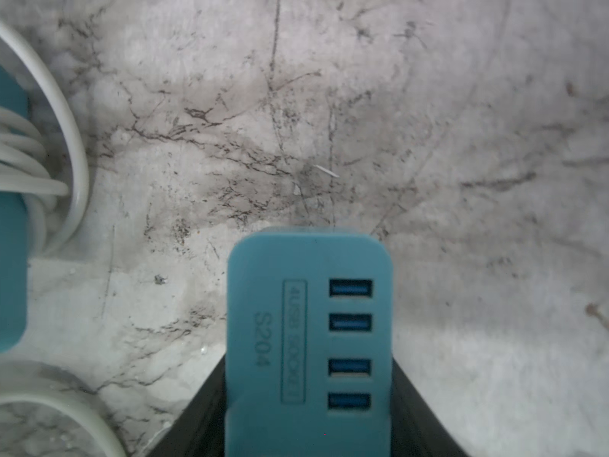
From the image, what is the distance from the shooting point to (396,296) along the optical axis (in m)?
0.125

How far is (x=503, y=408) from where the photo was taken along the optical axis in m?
0.117

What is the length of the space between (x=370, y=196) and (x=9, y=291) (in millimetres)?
172

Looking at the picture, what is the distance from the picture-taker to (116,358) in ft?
0.507

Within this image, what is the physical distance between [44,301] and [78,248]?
0.041 meters

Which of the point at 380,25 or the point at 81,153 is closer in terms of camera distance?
the point at 380,25

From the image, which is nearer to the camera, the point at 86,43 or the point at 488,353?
the point at 488,353

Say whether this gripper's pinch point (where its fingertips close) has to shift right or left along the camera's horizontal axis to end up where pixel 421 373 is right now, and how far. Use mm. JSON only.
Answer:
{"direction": "right", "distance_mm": 50}

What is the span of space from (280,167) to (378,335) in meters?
0.089

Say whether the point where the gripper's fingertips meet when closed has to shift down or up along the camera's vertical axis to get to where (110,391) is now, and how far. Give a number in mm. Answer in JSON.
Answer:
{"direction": "down", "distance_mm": 42}

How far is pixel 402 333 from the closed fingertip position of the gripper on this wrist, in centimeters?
5.0

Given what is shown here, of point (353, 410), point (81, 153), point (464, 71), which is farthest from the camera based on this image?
point (81, 153)

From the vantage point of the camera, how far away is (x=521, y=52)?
0.370ft

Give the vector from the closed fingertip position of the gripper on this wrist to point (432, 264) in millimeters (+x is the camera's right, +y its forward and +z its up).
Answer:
(55, 26, 33)

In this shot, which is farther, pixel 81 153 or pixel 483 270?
pixel 81 153

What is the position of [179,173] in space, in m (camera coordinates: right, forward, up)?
(-0.071, 0.145, 0.029)

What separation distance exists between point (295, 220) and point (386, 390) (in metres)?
0.079

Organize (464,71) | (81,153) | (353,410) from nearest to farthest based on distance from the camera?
(353,410), (464,71), (81,153)

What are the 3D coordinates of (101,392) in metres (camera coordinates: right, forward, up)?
(-0.122, 0.157, -0.092)

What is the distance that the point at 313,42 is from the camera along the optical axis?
129 millimetres

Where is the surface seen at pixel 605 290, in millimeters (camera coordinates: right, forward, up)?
(130, 108, -25)

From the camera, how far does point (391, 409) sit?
80mm

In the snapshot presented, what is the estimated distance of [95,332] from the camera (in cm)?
15.7

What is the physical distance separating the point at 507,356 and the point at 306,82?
15.5 cm

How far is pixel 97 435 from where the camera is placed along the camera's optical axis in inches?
6.01

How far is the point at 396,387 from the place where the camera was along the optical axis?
82 mm
